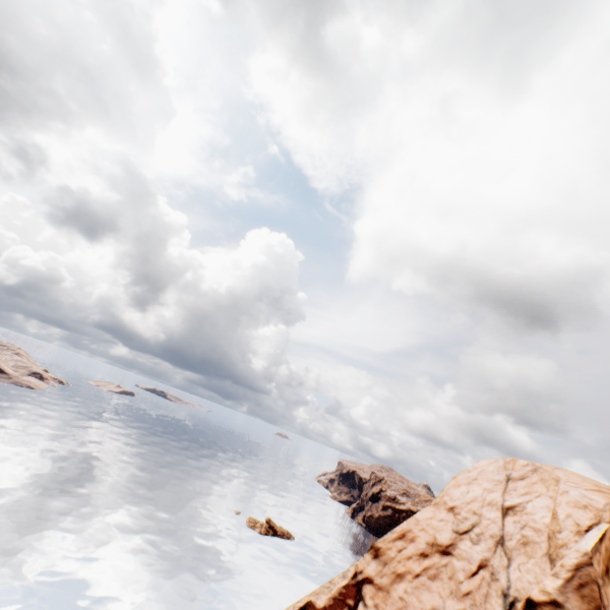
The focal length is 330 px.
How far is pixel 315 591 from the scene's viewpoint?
40.0m

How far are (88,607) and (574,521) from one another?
44.9 meters

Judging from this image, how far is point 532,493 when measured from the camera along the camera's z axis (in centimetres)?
3604

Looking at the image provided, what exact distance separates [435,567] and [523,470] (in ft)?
50.9

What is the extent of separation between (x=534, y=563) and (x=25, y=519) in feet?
187

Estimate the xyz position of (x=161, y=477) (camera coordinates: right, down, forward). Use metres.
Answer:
(-33.45, 40.10, 73.86)

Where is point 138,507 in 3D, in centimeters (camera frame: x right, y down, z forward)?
(-2865, 3498, 5463)

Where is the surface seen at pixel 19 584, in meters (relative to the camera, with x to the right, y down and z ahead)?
(-27.26, 26.72, 30.00)

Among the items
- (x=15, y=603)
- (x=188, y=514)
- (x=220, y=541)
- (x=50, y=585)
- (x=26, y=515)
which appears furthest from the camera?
(x=188, y=514)

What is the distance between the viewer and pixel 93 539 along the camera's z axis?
135ft

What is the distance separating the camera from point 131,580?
120ft

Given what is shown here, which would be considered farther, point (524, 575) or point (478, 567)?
point (478, 567)

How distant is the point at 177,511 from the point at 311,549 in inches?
1098

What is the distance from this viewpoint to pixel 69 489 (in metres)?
51.9

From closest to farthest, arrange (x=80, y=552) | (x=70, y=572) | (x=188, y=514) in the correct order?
(x=70, y=572) → (x=80, y=552) → (x=188, y=514)

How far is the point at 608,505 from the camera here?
2655cm

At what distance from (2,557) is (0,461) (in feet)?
92.6

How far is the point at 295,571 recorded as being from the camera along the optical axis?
53021mm

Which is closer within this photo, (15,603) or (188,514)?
(15,603)

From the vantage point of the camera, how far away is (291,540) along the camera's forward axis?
65.7 metres

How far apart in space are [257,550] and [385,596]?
85.5 feet

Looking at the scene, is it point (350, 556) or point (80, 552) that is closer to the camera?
point (80, 552)

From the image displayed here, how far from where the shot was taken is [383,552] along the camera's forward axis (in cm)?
4256
